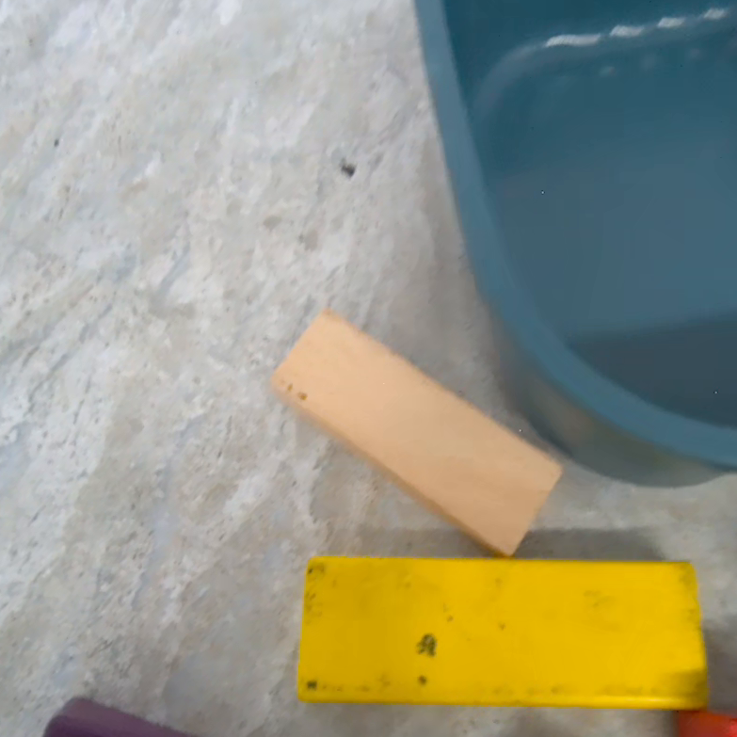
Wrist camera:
Longest side of the yellow block near (504, 632) — how long? Answer: ~8.8 centimetres
how far is the yellow block near (504, 632) from the tan block near (416, 428) in real life Answer: ~4.9 centimetres
Compute the depth of the tan block near (416, 428) in camera coordinates. Answer: ~15.5 centimetres
